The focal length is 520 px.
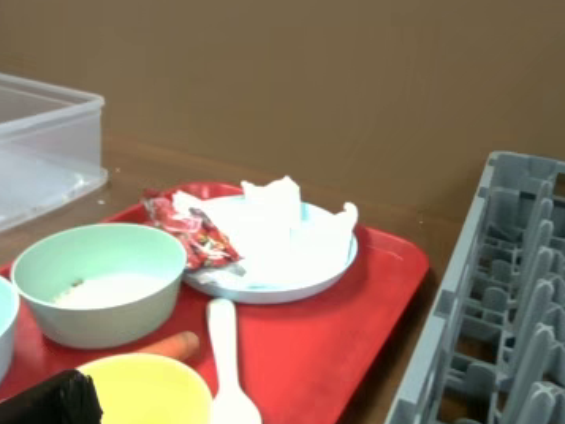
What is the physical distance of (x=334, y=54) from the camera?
0.598m

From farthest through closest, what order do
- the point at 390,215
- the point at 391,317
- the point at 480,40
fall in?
the point at 390,215 → the point at 480,40 → the point at 391,317

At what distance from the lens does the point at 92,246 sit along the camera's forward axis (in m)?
0.439

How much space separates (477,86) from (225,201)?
298mm

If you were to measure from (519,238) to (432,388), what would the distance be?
330mm

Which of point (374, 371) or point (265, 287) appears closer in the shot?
point (374, 371)

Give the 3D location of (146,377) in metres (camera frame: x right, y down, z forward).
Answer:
(-0.063, 0.078, 0.249)

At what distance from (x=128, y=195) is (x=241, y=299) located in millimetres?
258

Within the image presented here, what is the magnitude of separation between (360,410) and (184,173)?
433mm

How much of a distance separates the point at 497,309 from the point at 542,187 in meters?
0.180

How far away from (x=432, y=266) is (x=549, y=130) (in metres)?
0.197

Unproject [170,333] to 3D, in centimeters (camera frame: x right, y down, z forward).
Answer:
(-8.2, 9.0, 39.1)

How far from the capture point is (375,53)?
0.576 meters

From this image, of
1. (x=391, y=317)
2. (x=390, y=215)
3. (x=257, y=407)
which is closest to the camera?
(x=257, y=407)

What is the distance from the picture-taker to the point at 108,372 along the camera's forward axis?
243 mm

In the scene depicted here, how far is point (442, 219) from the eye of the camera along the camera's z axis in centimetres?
60.7

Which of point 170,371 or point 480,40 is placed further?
point 480,40

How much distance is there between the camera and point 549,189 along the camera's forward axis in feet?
1.725

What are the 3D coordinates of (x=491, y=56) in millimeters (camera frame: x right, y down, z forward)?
(221, -165, 521)

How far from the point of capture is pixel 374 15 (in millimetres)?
560

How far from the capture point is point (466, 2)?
513 mm

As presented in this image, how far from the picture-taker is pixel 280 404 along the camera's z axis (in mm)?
337
